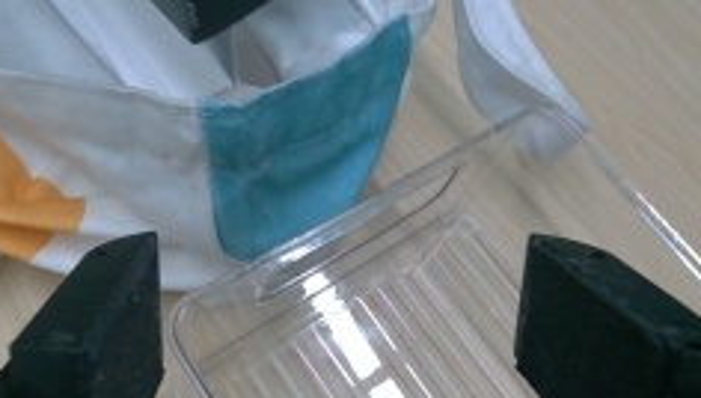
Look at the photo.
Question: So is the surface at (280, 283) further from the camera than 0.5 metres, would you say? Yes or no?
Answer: No.

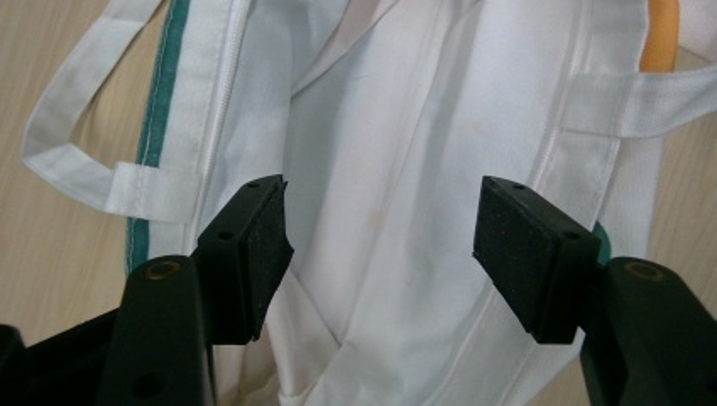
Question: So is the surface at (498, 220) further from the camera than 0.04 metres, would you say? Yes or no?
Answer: Yes.

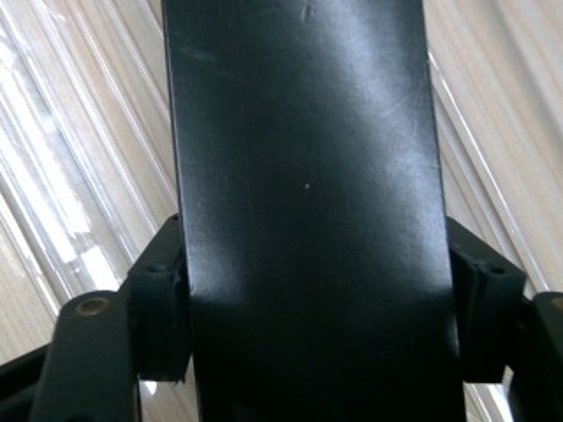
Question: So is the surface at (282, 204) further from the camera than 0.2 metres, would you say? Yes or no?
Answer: No.

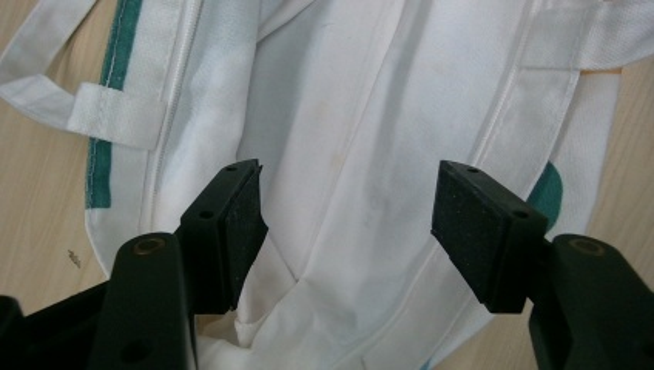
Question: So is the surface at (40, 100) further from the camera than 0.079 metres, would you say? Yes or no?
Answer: Yes.

